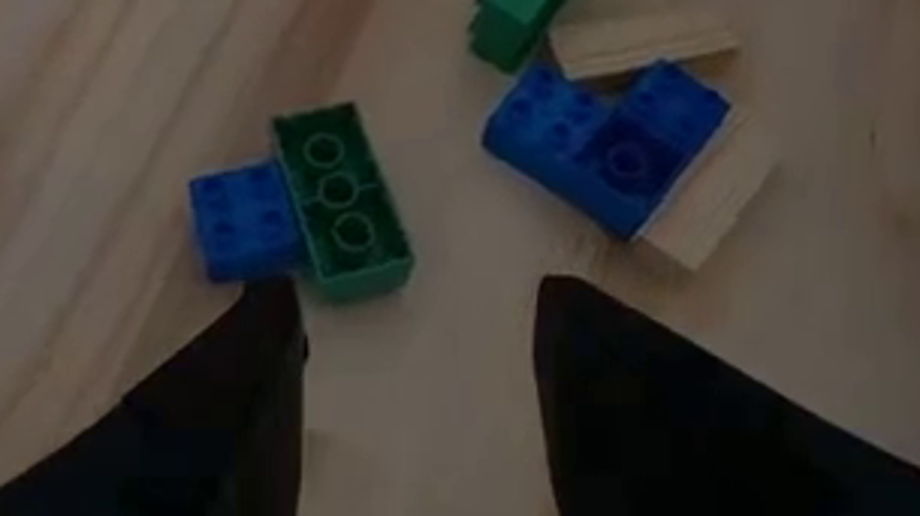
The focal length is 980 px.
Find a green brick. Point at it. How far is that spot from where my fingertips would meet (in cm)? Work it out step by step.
Where the fingertips would meet: at (428, 330), depth ≈ 11.0 cm
Green brick: at (345, 197), depth ≈ 32.9 cm
Ahead = object depth - fingertip depth = 32.9 - 11.0 = 21.9 cm
Right of the fingertips ≈ -0.8 cm
Down from the fingertips ≈ -0.6 cm
Total distance = sqrt(ahead^2 + right^2 + down^2) = sqrt(21.9^2 + (-0.8)^2 + (-0.6)^2) = 21.9 cm
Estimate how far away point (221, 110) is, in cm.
36.6
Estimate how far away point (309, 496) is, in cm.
29.6
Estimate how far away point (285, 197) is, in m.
0.326
